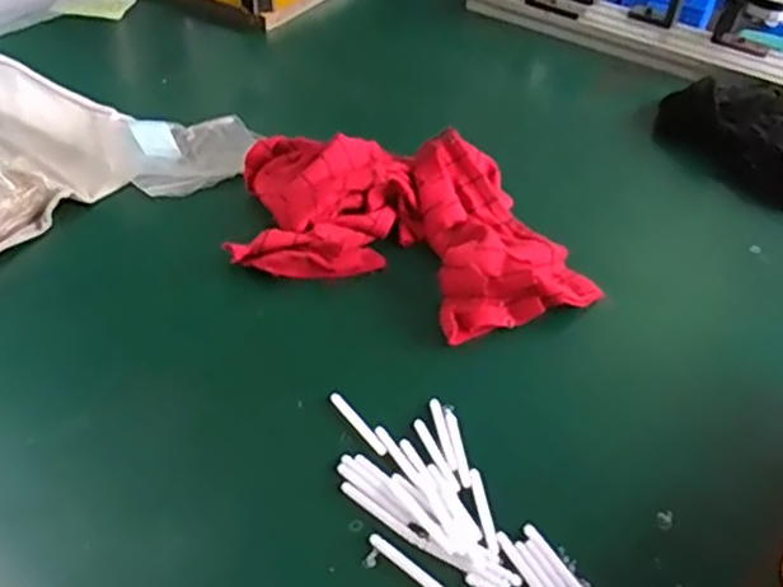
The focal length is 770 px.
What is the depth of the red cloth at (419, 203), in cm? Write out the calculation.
Endpoints: (245, 161), (603, 295)
Actual size ≈ 32.5 cm
Apparent size = √((603 − 245)² + (295 − 161)²) = 382 px
Depth = focal length × actual size / apparent size = 770 × 32.5 / 382 = 65.5 cm
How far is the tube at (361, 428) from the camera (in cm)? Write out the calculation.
Endpoints: (331, 393), (385, 454)
Actual size ≈ 5.6 cm
Apparent size = √((385 − 331)² + (454 − 393)²) = 81 px
Depth = focal length × actual size / apparent size = 770 × 5.6 / 81 = 53.2 cm
